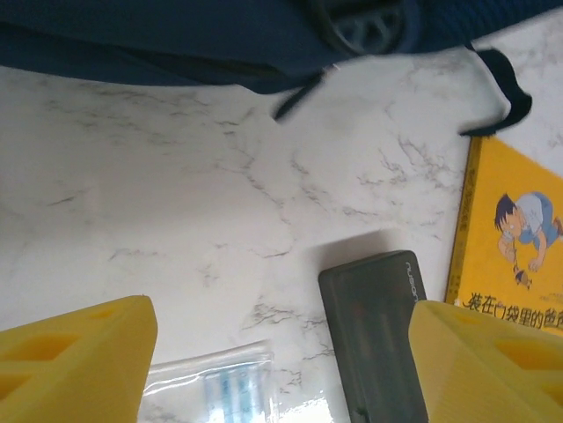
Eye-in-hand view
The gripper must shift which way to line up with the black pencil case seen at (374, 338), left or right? Right.
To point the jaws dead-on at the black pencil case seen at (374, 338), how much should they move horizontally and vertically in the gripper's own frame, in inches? 2.3 inches to the right, 3.8 inches down.
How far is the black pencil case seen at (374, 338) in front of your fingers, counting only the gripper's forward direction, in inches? 3.6 inches.
